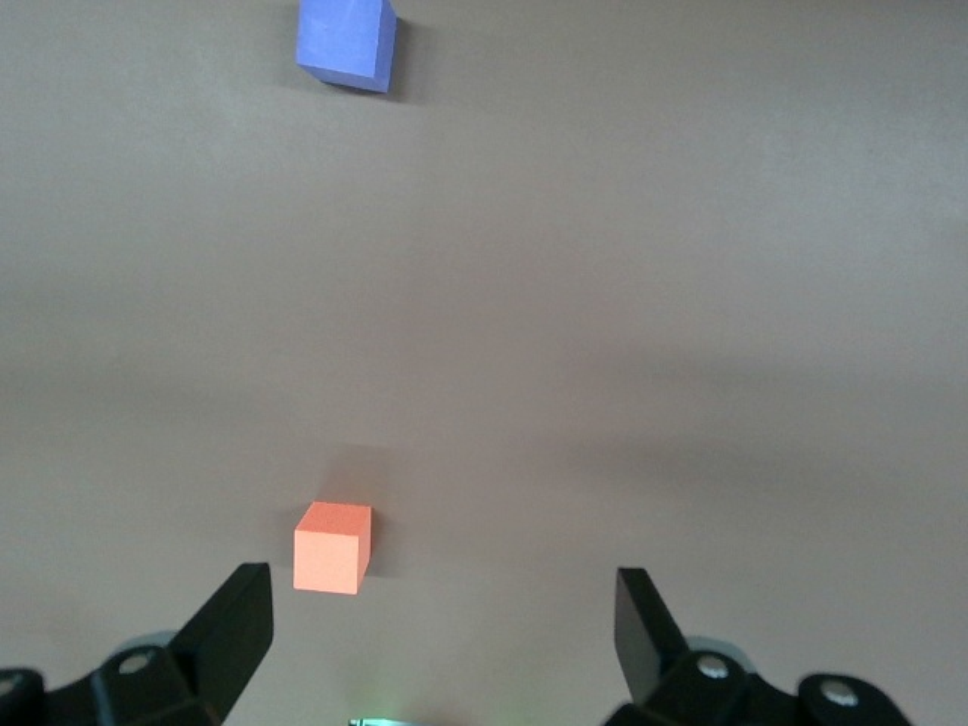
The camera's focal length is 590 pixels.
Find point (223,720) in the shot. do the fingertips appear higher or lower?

Higher

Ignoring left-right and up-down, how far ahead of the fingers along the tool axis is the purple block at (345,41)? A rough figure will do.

~0.30 m

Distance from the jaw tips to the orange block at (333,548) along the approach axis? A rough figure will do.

~0.37 m

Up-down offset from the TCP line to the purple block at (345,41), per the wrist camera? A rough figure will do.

Up: 0.27 m

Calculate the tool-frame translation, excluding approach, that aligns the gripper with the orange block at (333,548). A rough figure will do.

Left: 0.13 m and down: 0.15 m

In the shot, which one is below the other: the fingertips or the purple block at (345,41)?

The fingertips

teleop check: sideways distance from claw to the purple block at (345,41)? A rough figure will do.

Left: 0.09 m

